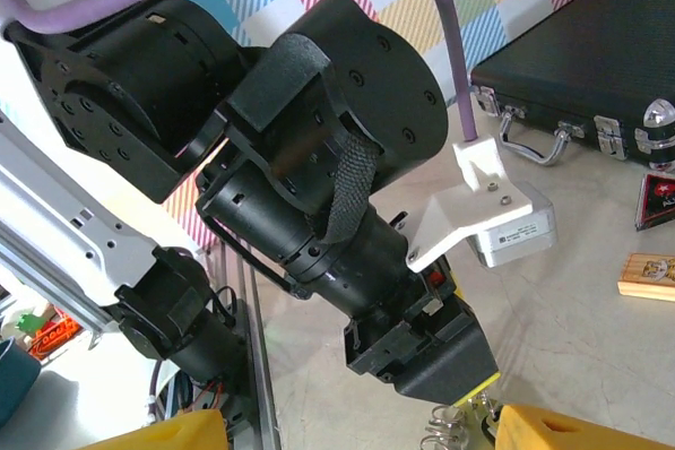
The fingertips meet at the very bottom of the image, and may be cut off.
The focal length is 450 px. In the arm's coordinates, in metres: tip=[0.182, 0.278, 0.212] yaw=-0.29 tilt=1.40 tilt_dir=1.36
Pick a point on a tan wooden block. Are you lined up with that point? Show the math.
Tan wooden block: at (669, 277)
Where the gripper would land if lowered vertically: below the picture
Error right in the picture ≈ 0.138 m
Error up in the picture ≈ 0.172 m
Picture right, in the arm's axes = (cos(yaw), sin(yaw)) = (cos(-0.29), sin(-0.29)) = (0.958, -0.286)
Picture up, in the arm's axes = (-sin(yaw), cos(yaw)) = (0.286, 0.958)
Move = error right × picture right + error up × picture up = 0.138 × (0.958, -0.286) + 0.172 × (0.286, 0.958) = (0.181, 0.125) m
Target = tip + move = (0.182, 0.278) + (0.181, 0.125) = (0.363, 0.403) m
Length of the move = √(0.181² + 0.125²) = 0.220 m
Lined up (within 0.02 m)? 0.220 ≥ 0.02, so no
